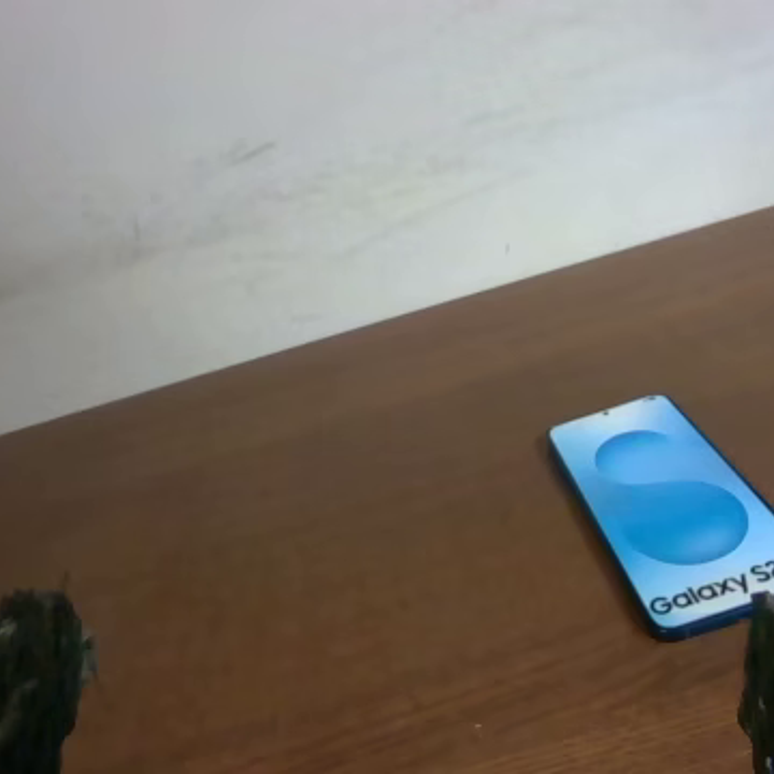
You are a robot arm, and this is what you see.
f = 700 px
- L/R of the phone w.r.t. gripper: right
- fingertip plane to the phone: 17.7 cm
